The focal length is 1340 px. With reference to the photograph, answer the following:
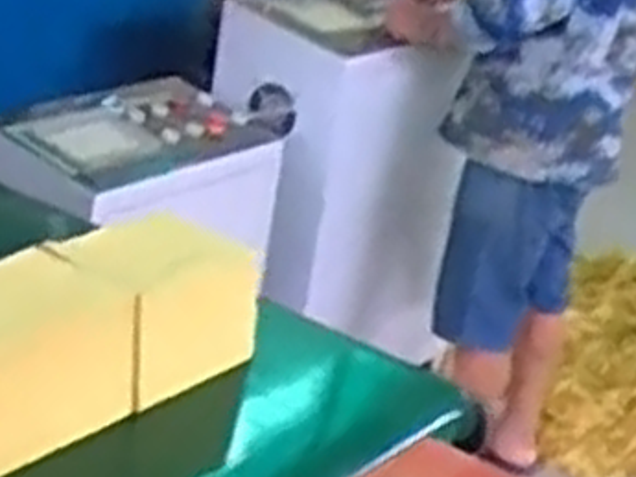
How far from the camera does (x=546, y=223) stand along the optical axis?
96.42 inches

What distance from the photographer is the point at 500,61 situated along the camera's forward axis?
96.94 inches

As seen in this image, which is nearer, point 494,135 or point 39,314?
point 39,314

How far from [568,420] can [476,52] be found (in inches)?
33.96

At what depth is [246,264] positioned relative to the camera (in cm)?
116.6

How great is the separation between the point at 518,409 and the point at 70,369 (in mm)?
1913

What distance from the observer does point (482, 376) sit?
2.723 metres

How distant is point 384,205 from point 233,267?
5.228 feet

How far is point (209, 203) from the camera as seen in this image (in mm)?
2179

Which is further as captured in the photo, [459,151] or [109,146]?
[459,151]

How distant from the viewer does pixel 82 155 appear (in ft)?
6.829

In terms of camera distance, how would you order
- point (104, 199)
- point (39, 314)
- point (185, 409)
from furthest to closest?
1. point (104, 199)
2. point (185, 409)
3. point (39, 314)

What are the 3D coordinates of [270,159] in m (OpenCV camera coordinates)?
(-0.082, -0.135, 2.288)

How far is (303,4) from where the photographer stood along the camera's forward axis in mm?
2729

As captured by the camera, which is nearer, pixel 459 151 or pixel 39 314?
pixel 39 314

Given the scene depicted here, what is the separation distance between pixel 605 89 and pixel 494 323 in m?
0.480

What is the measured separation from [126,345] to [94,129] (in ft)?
3.775

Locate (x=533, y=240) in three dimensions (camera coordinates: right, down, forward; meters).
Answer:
(0.387, 0.003, 2.439)

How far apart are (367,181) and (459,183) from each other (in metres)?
0.199

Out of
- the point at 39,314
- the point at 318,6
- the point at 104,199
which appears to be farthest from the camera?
the point at 318,6

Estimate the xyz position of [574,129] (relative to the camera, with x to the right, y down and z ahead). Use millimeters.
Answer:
(450, -192, 2391)

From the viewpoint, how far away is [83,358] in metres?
1.027

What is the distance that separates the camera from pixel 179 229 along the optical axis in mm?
1136
